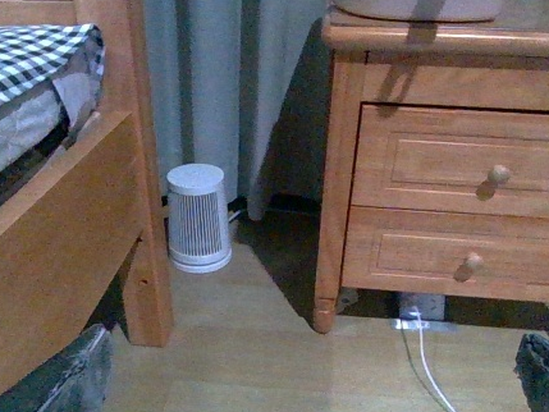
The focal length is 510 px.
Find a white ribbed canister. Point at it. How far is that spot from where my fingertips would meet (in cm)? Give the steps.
Where the fingertips would meet: pixel (313, 348), depth ≈ 10.2 cm
White ribbed canister: pixel (198, 221), depth ≈ 94.0 cm
Forward = object depth − fingertip depth = 94.0 − 10.2 = 83.8 cm
Right of the fingertips ≈ -13.6 cm
Down from the fingertips ≈ -5.6 cm
Total distance = √(forward² + right² + down²) = √(83.8² + (-13.6)² + (-5.6)²) = 85.1 cm
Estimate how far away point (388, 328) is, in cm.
89.1
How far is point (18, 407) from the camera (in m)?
0.075
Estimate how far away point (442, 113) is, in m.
0.653
